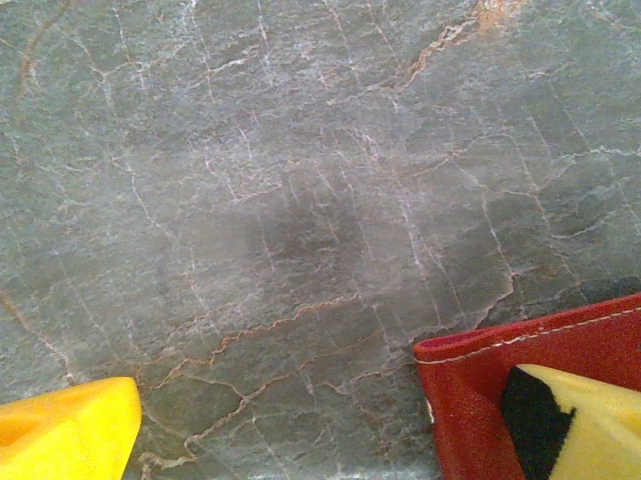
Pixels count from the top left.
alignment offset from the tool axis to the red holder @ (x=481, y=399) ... right by 4.0 cm / down by 0.6 cm
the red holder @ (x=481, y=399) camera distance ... 9.7 cm
